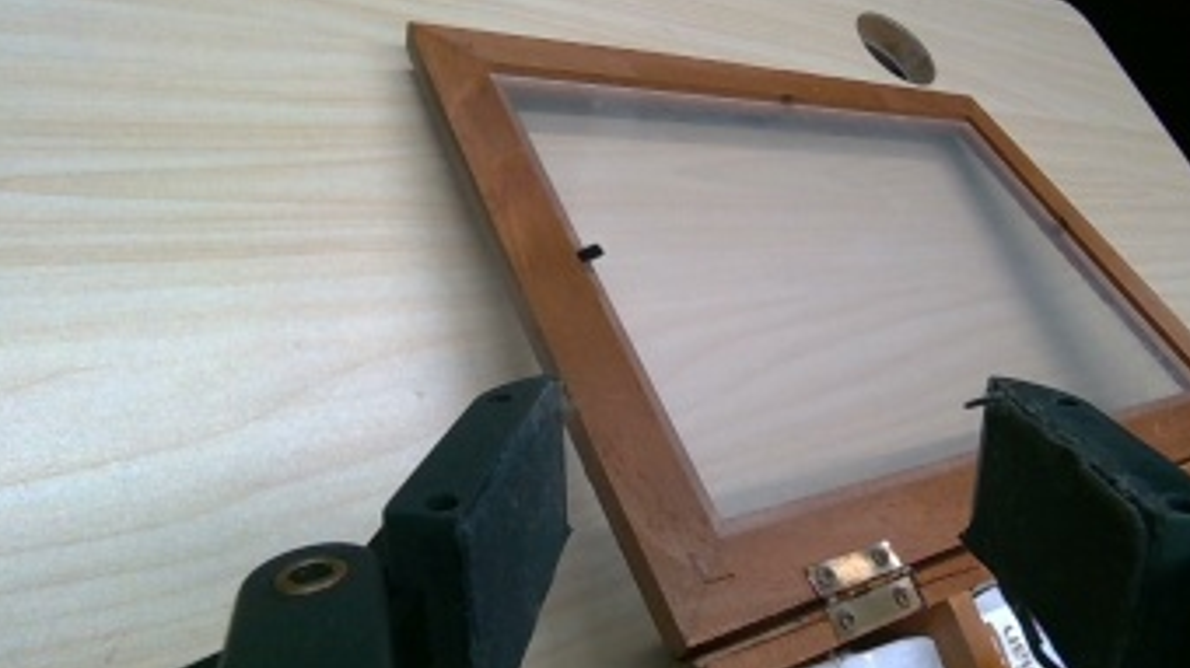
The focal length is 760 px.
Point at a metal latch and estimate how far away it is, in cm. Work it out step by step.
Position in the image: (862, 582)
Edges: (849, 553), (880, 623)
Apparent size = sqrt((880 - 849)**2 + (623 - 553)**2) = 77 px
True size ~ 1.5 cm
Depth = focal length * true size / apparent size = 760 * 1.5 / 77 = 14.8 cm
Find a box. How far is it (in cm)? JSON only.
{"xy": [796, 250], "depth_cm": 27.4}
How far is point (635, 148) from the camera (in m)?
0.259
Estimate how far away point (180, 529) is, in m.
0.148
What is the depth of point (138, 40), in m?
0.192
